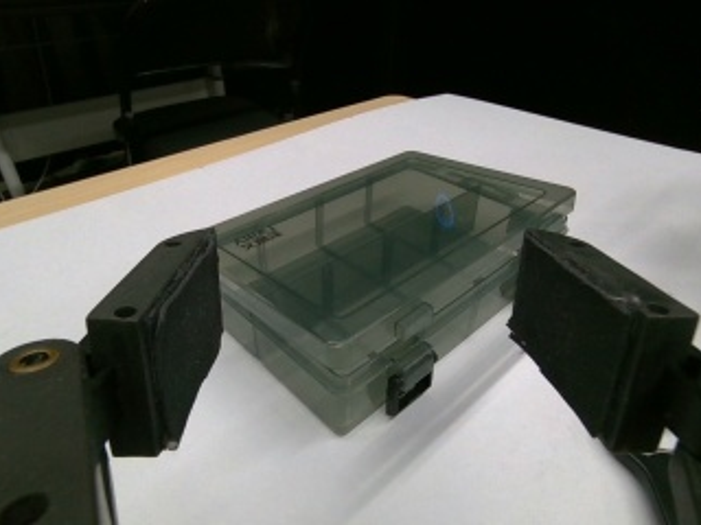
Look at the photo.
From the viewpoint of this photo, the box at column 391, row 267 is 30 centimetres away.
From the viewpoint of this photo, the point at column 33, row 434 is 6 centimetres away.
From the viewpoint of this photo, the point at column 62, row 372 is 7 centimetres away.
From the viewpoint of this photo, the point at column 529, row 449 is 21 centimetres away.
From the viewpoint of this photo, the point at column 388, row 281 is 30 centimetres away.
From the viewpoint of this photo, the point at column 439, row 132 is 54 centimetres away.
